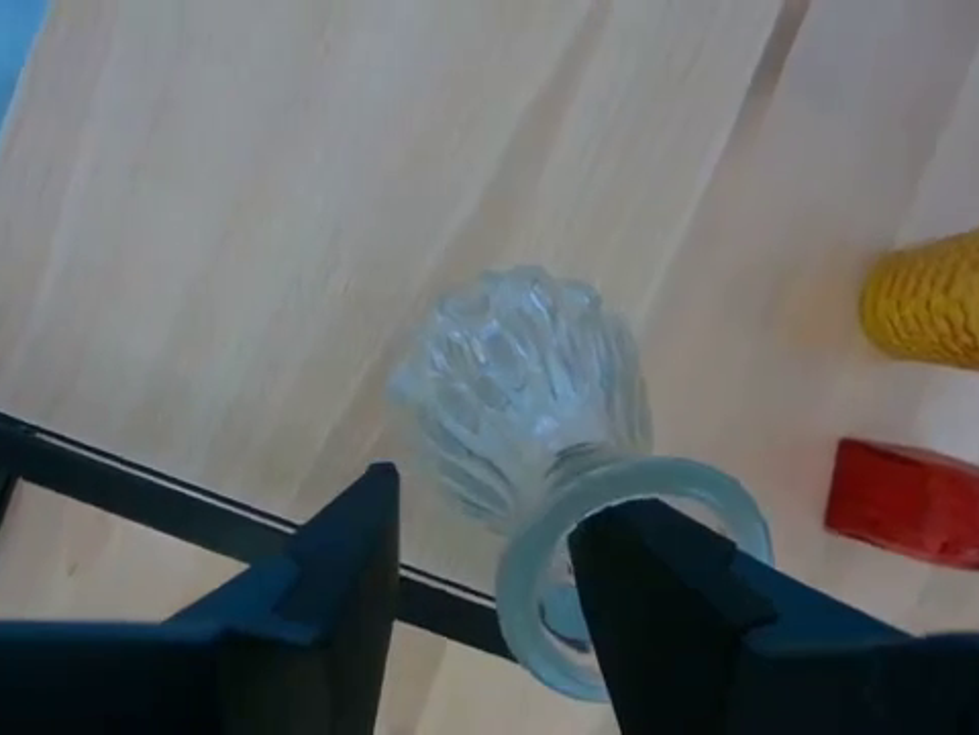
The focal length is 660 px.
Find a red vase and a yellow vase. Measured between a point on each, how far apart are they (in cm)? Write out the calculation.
Red vase: pixel (937, 509), depth ≈ 29.5 cm
Yellow vase: pixel (965, 295), depth ≈ 28.3 cm
Gap in the image plane ≈ 9.6 cm
Depth gap = 29.5 - 28.3 = 1.2 cm
Distance = sqrt(gap in the image plane^2 + depth gap^2) = sqrt(9.6^2 + 1.2^2) = 9.7 cm
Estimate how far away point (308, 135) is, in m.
0.187
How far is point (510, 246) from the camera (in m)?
0.193
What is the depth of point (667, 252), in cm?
19.5
